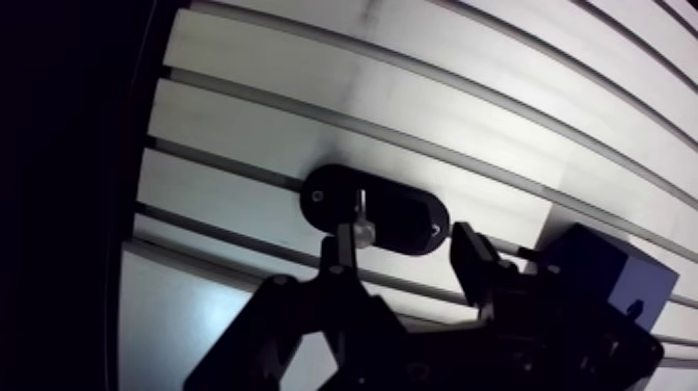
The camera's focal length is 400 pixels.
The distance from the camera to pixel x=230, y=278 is 275 mm.
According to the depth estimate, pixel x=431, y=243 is 266 mm from the camera.
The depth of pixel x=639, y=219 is 278 mm.
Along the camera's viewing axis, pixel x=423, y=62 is 249 mm out.
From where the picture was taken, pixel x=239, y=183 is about 264 mm away.
